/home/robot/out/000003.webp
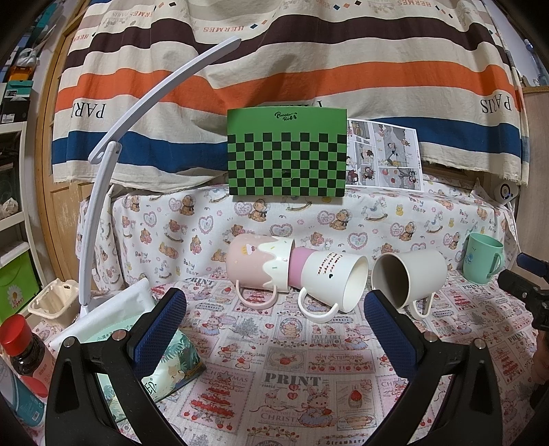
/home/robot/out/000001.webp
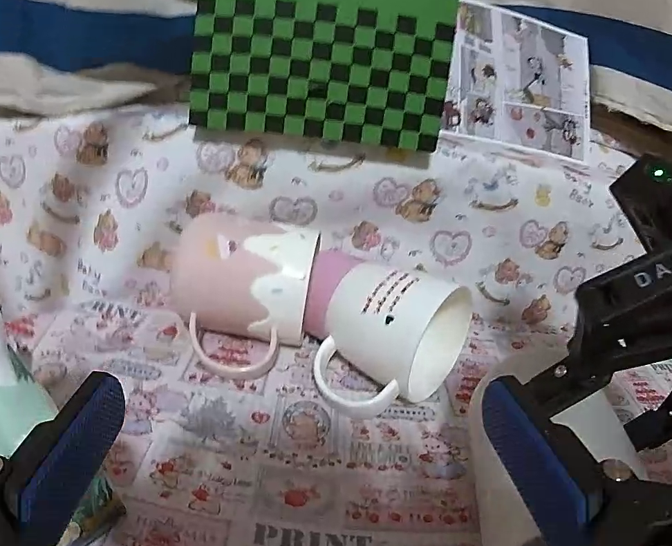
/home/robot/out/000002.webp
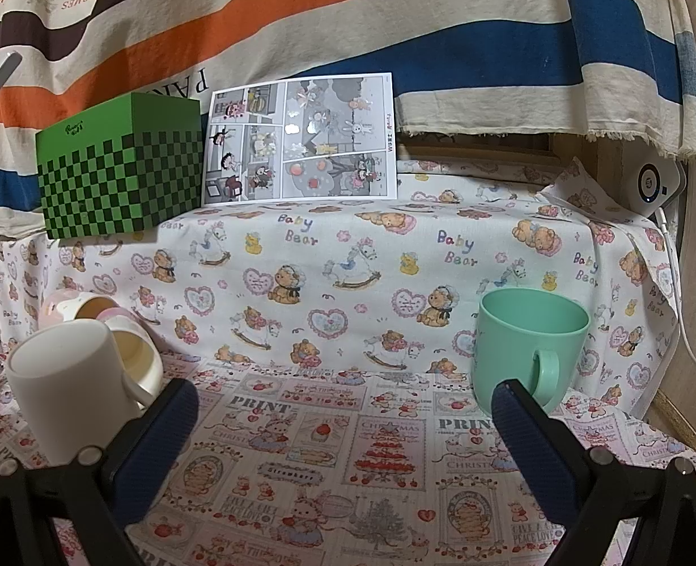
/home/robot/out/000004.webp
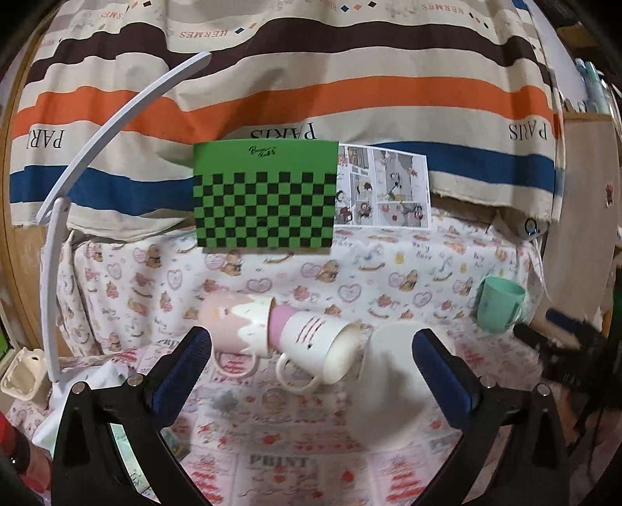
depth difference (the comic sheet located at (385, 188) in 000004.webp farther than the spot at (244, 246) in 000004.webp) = 12.4 cm
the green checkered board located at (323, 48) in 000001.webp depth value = 24.6 cm
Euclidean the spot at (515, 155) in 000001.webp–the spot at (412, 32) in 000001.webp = 15.9 cm
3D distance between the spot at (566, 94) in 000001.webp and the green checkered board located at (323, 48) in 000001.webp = 31.3 cm
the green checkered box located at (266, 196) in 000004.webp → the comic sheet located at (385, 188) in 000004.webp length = 24.6 cm
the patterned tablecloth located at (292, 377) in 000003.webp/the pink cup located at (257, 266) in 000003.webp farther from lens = the pink cup
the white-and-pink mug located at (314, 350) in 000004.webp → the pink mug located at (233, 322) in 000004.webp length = 10.1 cm
